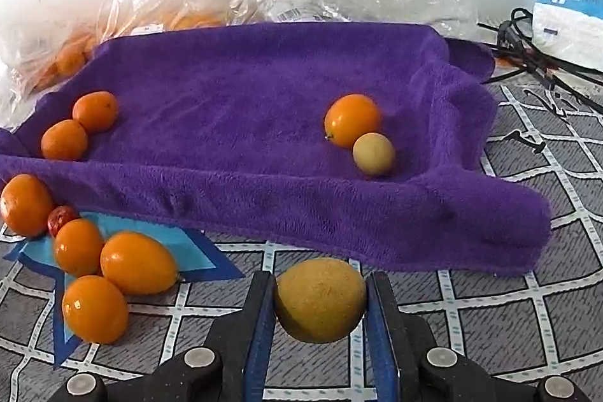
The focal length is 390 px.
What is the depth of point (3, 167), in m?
0.225
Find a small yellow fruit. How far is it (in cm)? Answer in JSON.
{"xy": [374, 153], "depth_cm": 21.6}
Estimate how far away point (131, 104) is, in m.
0.319
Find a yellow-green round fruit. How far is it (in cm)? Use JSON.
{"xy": [321, 308], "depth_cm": 10.1}
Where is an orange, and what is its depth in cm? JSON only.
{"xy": [353, 120], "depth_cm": 23.3}
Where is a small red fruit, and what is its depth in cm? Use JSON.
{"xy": [60, 220], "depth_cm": 20.2}
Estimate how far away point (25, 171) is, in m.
0.218
